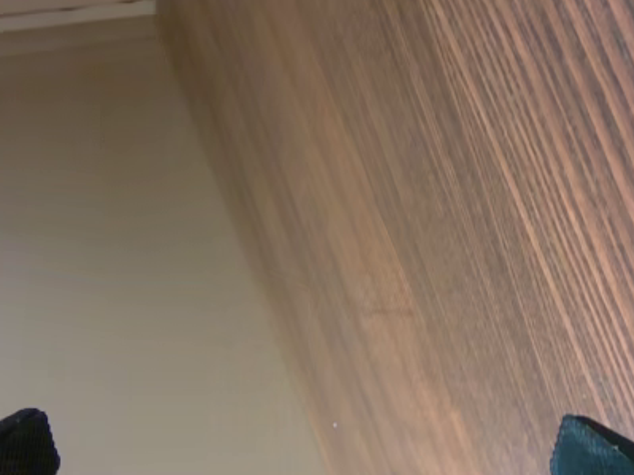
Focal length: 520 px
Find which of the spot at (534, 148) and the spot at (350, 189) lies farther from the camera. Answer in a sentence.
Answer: Depth comparison of the spot at (534, 148) and the spot at (350, 189): the farther is the spot at (350, 189).
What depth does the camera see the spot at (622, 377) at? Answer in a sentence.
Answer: Looking through the camera, the spot at (622, 377) is about 22.1 cm away.
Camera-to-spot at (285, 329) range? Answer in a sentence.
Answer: The camera sees the spot at (285, 329) at a depth of 65.0 cm.
